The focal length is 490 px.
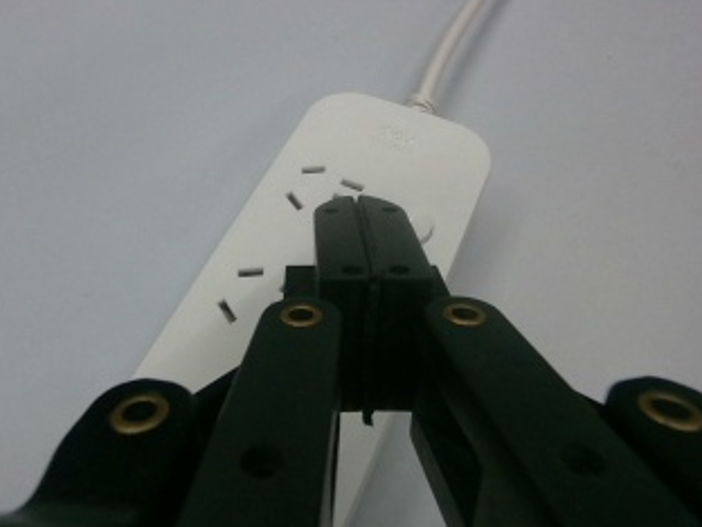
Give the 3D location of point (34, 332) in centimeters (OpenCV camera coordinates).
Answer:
(-11.7, 2.5, 17.2)

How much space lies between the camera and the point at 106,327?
0.568 ft

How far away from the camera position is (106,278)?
0.601ft

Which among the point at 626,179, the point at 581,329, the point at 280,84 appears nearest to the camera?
the point at 581,329

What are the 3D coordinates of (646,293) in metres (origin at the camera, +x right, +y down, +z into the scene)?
(0.105, 0.011, 0.180)

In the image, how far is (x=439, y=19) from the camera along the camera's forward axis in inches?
9.98

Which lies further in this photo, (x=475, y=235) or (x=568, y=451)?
(x=475, y=235)

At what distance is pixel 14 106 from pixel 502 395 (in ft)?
0.885

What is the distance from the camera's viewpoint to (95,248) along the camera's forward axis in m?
0.190

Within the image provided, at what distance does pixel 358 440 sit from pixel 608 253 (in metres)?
0.123

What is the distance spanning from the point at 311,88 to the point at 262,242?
0.106 metres

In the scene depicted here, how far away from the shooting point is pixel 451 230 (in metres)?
0.158

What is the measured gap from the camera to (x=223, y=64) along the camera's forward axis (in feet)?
0.792

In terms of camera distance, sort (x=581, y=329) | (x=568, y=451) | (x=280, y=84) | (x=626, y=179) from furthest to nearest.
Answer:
(x=280, y=84) → (x=626, y=179) → (x=581, y=329) → (x=568, y=451)

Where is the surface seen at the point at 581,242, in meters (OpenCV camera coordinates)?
(0.087, -0.008, 0.190)

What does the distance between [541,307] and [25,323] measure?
189 mm

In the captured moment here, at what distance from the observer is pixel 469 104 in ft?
0.735

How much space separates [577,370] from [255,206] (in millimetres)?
121

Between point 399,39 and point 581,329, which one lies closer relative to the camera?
point 581,329

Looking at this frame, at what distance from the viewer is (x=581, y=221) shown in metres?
0.194

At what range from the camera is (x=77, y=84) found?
9.35 inches

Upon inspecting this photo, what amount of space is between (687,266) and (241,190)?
0.565 ft

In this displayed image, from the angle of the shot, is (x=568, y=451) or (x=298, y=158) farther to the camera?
(x=298, y=158)
